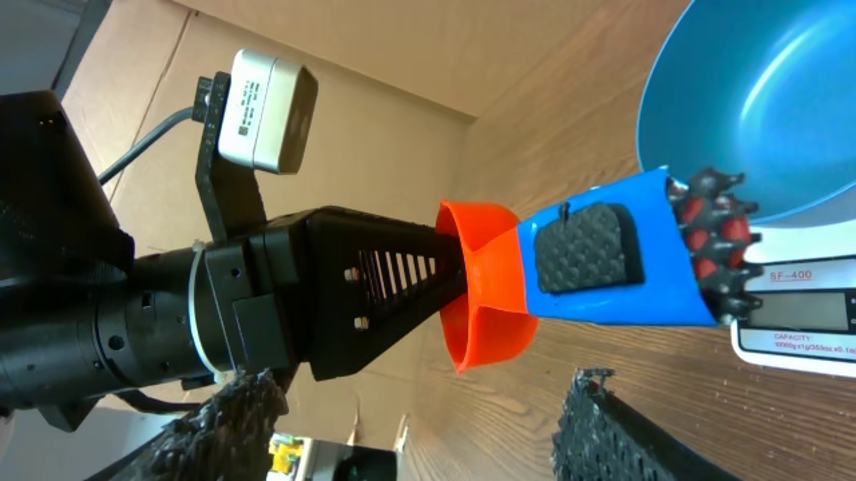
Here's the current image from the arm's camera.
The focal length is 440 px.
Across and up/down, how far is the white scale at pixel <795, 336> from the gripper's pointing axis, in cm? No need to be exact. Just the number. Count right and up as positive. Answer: 21, -8
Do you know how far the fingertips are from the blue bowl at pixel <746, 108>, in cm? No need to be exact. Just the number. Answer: 31
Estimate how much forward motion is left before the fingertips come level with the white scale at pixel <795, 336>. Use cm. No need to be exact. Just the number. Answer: 13
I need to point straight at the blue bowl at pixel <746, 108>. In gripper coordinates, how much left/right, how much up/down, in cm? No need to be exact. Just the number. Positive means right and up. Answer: 21, 3
